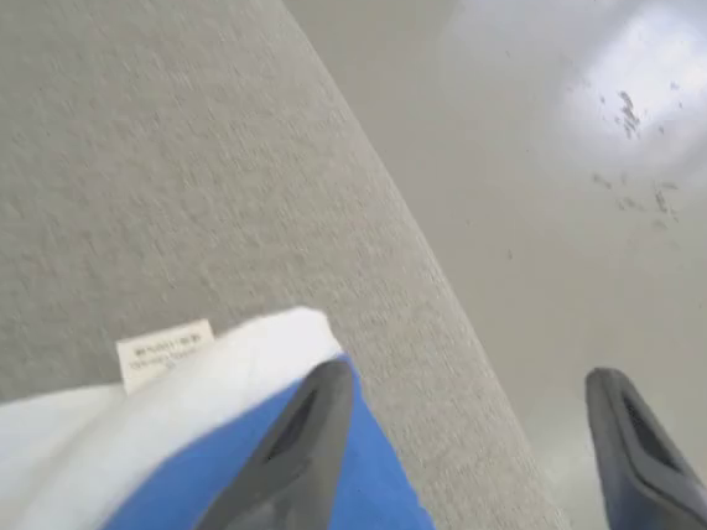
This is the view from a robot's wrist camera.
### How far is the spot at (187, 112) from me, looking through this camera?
10.4 in

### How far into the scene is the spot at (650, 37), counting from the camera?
46.8 in

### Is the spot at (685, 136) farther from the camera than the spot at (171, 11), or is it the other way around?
the spot at (685, 136)

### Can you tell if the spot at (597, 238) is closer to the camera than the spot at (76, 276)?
no

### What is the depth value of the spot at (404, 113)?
34.7 in

